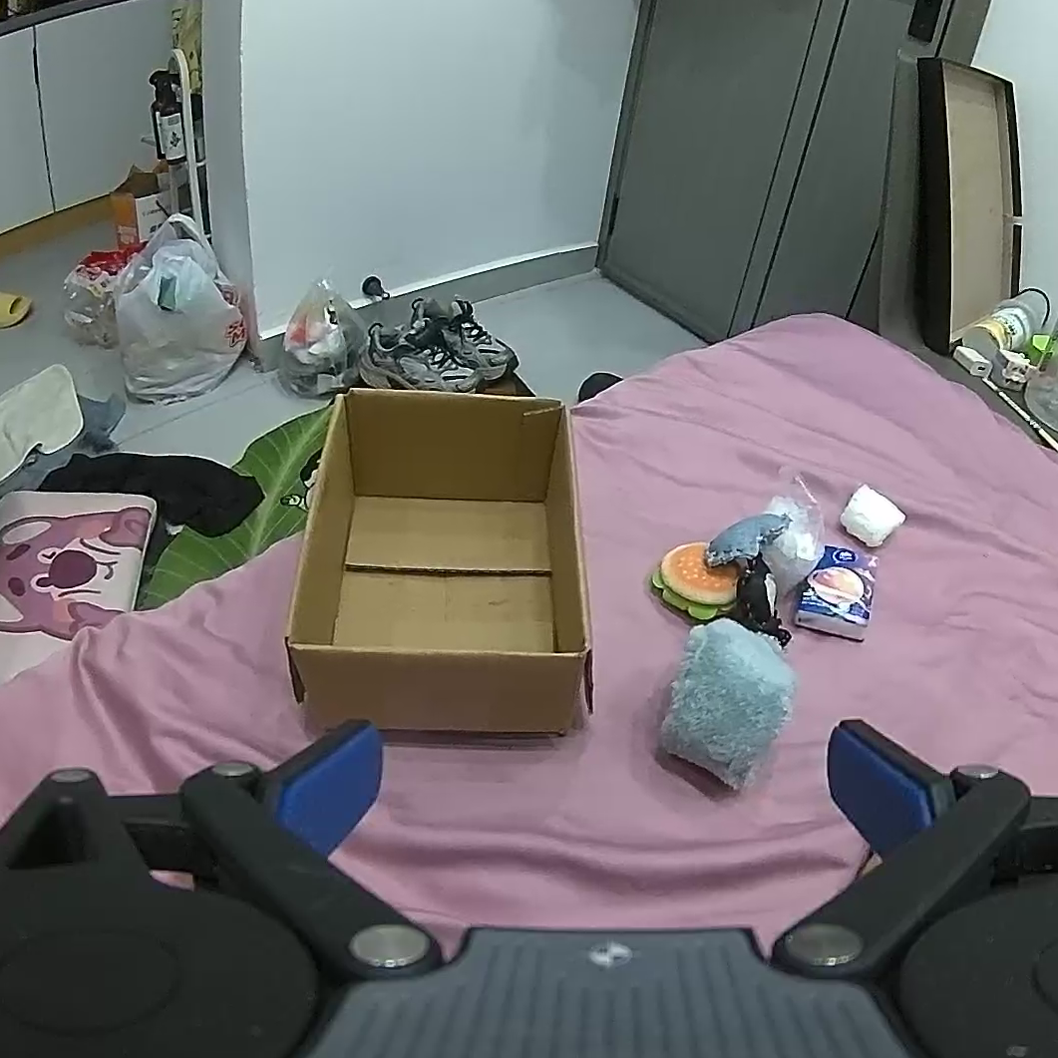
Euclidean the cardboard box @ (441, 585)–the blue felt toy @ (734, 685): 19.9 centimetres.
width of the blue felt toy @ (734, 685): 6.1 centimetres.
camera depth of the blue felt toy @ (734, 685): 37.1 centimetres.
lens-to-pink bed sheet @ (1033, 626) distance: 51.1 centimetres.
